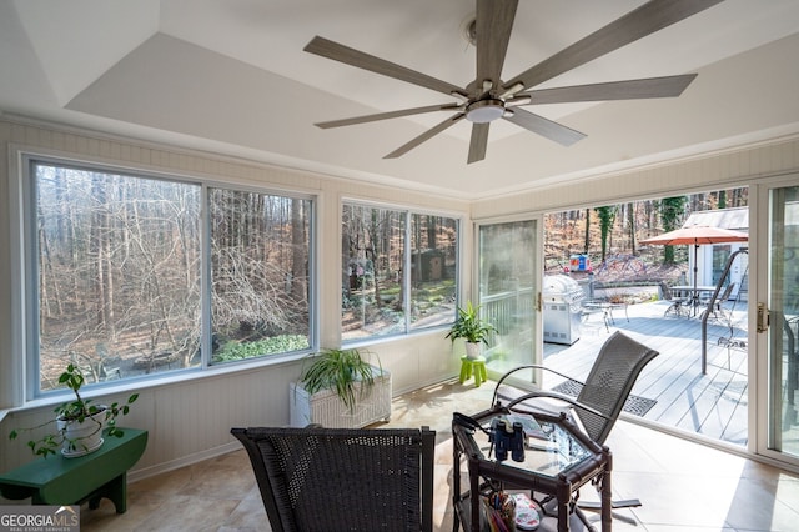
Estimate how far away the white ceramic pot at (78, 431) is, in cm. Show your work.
Endpoints: (106, 406), (63, 456)
Actual span ≈ 38.3 cm
Span in the image = √((106 − 63)² + (456 − 406)²) = 66 px
Focal length ≈ 330 px
Distance = focal length × actual span ÷ span in the image = 330 × 38.3 ÷ 66 = 191.5 cm
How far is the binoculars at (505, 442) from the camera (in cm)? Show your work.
Endpoints: (503, 417), (503, 461)
Actual span ≈ 22.1 cm
Span in the image = 461 − 417 = 44 px
Distance = focal length × actual span ÷ span in the image = 330 × 22.1 ÷ 44 = 165.8 cm
